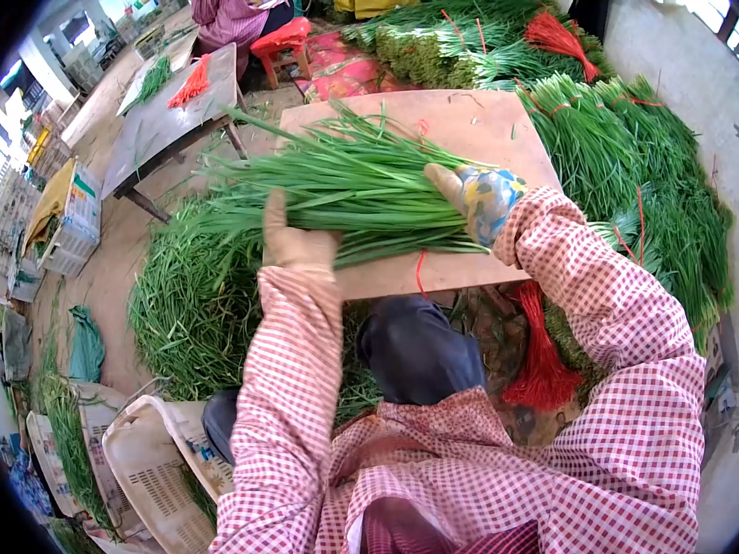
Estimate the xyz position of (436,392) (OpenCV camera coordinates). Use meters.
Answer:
(0.091, 0.162, 0.363)

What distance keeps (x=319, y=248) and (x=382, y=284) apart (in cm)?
14.5

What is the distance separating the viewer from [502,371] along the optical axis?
74.4 cm

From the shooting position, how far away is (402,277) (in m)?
0.454

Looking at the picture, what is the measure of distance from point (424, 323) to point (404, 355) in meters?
0.052

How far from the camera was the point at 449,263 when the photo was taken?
0.450m

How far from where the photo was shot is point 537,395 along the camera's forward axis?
0.657 metres

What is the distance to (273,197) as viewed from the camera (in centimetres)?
32.0

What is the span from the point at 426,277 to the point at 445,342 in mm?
117

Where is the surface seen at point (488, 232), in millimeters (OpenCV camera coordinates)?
(124, -46, 275)

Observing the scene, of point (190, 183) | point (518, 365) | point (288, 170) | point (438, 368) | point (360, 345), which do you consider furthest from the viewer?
point (190, 183)

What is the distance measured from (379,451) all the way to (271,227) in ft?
1.032

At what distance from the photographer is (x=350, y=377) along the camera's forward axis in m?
0.758

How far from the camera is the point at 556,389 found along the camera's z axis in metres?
0.631

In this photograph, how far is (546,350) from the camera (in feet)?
2.243

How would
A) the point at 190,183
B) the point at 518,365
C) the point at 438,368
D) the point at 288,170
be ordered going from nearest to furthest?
the point at 288,170, the point at 438,368, the point at 518,365, the point at 190,183

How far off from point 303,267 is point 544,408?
0.779 meters

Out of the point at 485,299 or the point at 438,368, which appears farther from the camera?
the point at 485,299

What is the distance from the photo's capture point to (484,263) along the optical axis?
44.0 centimetres

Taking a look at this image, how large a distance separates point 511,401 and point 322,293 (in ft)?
2.287

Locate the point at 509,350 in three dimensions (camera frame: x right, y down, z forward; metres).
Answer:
(0.412, 0.221, 0.752)

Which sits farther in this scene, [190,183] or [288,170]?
[190,183]

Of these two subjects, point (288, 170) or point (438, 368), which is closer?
point (288, 170)
